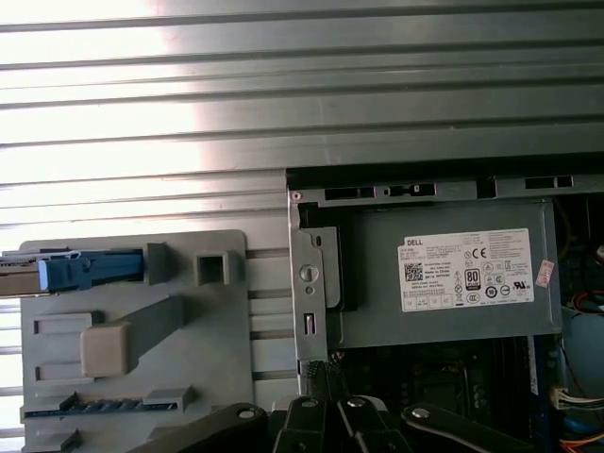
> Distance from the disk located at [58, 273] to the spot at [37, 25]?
306mm
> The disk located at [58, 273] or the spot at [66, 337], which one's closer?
the disk located at [58, 273]
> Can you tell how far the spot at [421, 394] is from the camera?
342mm
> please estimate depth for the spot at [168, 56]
370mm
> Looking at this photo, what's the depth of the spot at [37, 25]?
368mm
